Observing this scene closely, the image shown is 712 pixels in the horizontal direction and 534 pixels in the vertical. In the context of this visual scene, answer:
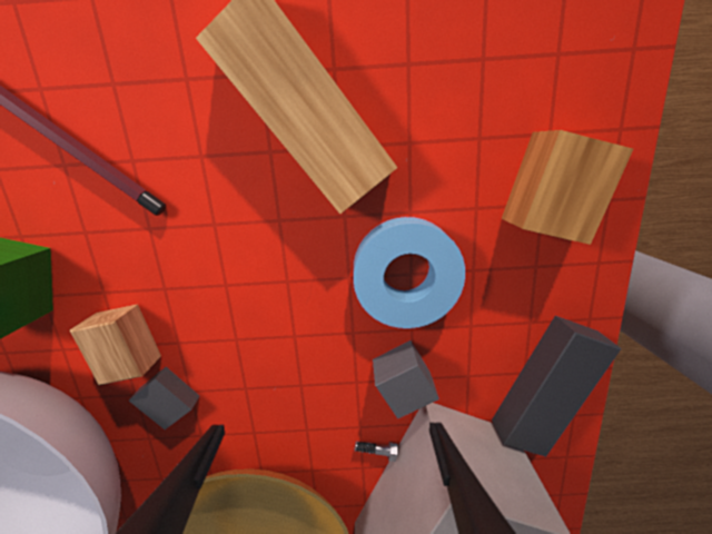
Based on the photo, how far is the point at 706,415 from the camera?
1177 millimetres

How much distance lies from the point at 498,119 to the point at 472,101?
19 mm

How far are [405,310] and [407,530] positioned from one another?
13.8 centimetres

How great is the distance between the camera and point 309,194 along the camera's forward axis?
22.1 cm

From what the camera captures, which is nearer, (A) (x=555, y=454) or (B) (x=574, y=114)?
(B) (x=574, y=114)

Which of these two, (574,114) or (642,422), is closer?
(574,114)

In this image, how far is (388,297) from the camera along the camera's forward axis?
223mm

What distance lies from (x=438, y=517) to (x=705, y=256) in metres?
1.241

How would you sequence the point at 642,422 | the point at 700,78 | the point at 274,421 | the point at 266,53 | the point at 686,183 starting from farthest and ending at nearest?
the point at 642,422
the point at 686,183
the point at 700,78
the point at 274,421
the point at 266,53

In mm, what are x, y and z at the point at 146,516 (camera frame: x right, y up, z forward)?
(-56, -66, 95)

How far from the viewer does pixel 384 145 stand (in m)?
0.212

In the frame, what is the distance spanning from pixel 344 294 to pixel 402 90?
12.9 cm

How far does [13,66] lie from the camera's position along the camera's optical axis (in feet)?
0.648

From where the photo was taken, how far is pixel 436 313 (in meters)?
0.226

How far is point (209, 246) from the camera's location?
231 millimetres

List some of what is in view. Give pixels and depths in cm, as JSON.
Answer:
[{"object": "block", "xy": [296, 99], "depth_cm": 17.9}, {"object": "cube", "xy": [404, 379], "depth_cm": 22.8}, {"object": "bolt", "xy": [378, 448], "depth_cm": 27.4}, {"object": "box", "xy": [423, 493], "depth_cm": 22.4}]

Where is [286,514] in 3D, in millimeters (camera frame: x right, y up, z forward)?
(-59, -209, 302)

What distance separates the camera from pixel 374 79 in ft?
0.659
